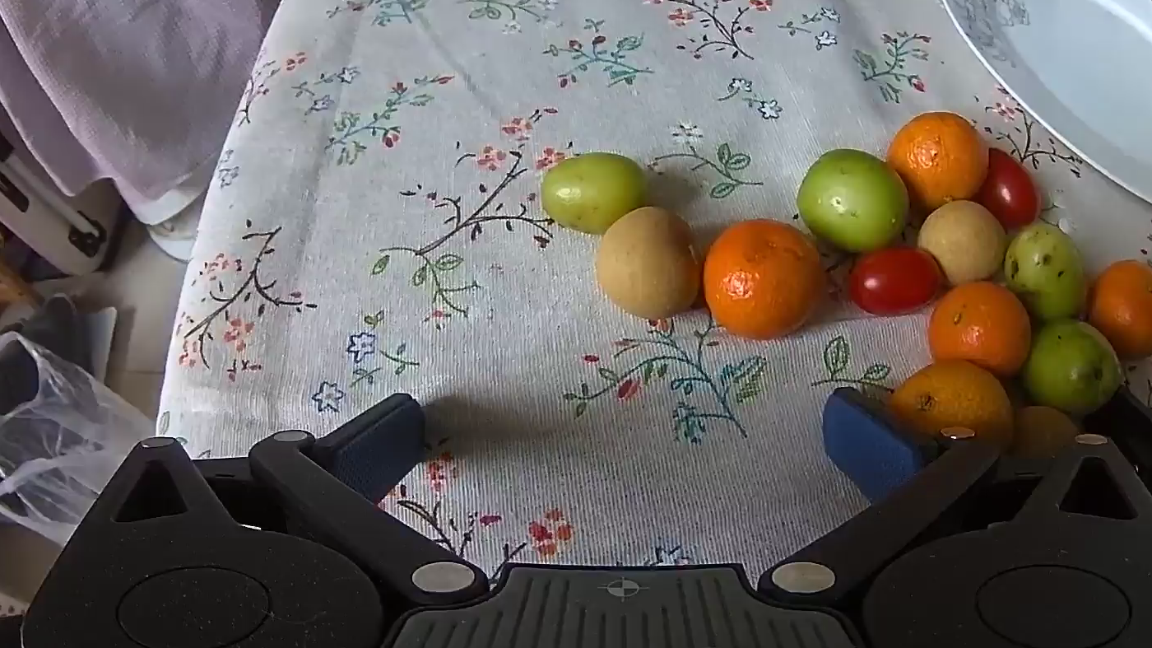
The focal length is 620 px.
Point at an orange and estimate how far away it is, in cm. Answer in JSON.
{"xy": [763, 277], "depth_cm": 14.7}
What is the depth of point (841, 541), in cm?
6.8
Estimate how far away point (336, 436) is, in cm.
10.6
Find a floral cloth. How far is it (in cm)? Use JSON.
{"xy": [717, 17], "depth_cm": 24.1}
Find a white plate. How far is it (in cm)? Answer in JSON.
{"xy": [1092, 58], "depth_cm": 22.9}
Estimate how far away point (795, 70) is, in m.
0.221
